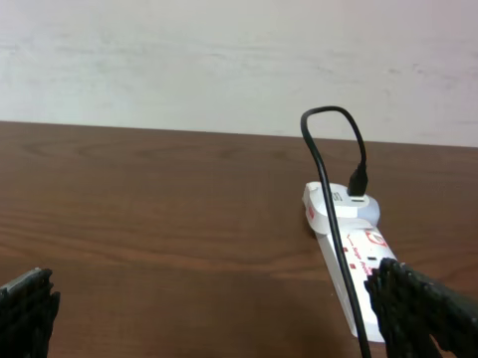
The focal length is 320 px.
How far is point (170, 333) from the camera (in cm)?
25.9
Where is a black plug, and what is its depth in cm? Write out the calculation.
Pixel: (358, 185)
Endpoints: (354, 196), (363, 163)
Size in pixels = sqrt((363 - 354)^2 + (196 - 163)^2) = 34 px
True size: about 3.5 cm
Distance from the camera = focal length * true size / size in pixels = 320 * 3.5 / 34 = 32.9 cm
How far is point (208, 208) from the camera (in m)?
0.41
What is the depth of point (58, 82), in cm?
58.8
